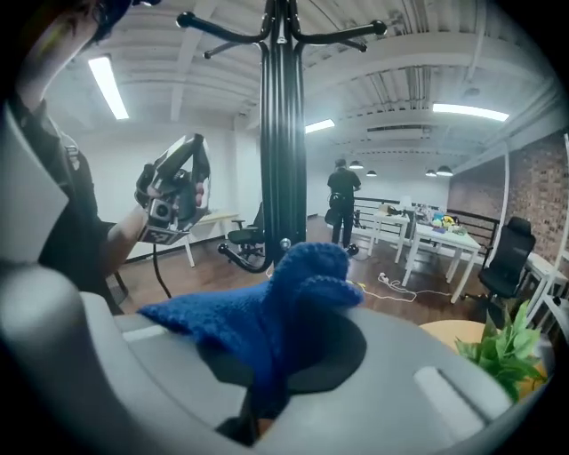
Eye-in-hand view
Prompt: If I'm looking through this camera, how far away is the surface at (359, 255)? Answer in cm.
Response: Approximately 241.4 cm.

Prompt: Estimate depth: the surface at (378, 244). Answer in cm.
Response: Approximately 277.3 cm.

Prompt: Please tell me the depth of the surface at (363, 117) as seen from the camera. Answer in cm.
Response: Approximately 252.3 cm.

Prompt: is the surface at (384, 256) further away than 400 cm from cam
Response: No.

